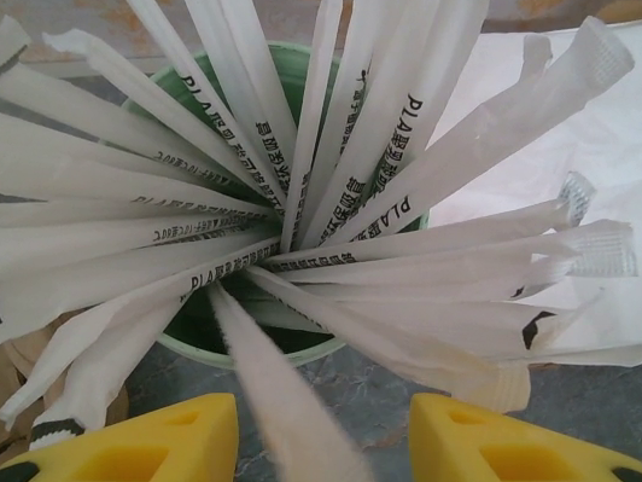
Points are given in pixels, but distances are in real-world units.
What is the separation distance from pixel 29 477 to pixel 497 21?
0.383 meters

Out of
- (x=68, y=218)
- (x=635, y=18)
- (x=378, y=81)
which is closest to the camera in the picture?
(x=68, y=218)

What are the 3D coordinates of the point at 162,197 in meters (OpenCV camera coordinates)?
(-0.046, -0.013, 0.136)

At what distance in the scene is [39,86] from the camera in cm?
10.8

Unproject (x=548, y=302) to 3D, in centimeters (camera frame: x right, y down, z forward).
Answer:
(12.3, 3.3, 25.8)

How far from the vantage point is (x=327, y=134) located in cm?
15.1

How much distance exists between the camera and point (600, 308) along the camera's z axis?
0.256 metres

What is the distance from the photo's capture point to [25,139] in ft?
0.314

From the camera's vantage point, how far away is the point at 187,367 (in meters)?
0.275

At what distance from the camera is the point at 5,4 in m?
0.289

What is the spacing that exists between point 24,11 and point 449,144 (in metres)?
0.304

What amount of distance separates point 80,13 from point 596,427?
41.2cm

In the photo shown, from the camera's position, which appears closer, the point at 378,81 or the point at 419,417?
the point at 419,417

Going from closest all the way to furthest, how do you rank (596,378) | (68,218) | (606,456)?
1. (606,456)
2. (68,218)
3. (596,378)

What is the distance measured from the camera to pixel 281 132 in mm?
173

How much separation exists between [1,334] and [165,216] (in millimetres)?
63

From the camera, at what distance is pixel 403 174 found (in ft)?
0.450

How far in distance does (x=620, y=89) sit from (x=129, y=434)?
1.100 ft

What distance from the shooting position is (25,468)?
6.2cm

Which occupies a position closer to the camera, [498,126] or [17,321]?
[17,321]

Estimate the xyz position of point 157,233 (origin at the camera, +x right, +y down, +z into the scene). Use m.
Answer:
(-0.047, -0.002, 0.135)

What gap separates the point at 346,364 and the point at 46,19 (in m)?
0.291

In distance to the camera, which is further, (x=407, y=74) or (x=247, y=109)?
(x=247, y=109)
